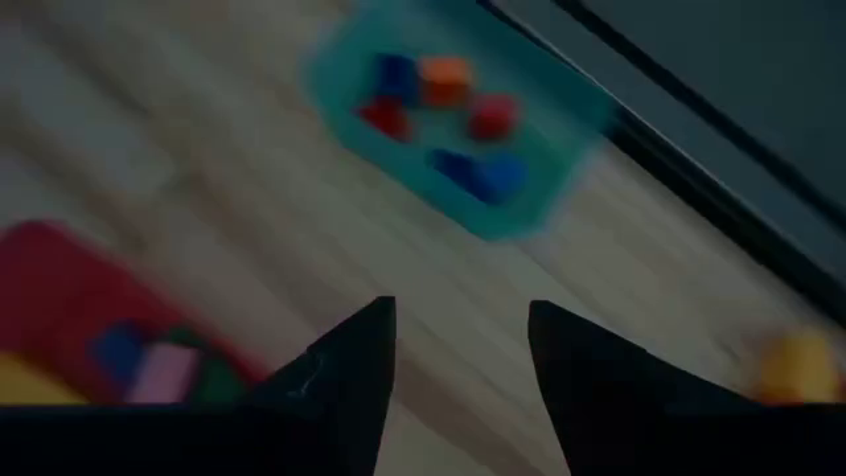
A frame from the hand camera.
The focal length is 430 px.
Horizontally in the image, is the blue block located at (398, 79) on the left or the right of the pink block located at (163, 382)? right
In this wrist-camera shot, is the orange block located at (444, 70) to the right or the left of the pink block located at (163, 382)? right
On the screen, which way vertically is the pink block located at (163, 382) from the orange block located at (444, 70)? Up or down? down
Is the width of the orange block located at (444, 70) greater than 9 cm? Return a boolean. false
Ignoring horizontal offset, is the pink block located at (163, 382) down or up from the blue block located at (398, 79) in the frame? down
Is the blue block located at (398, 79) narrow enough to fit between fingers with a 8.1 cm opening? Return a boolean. true
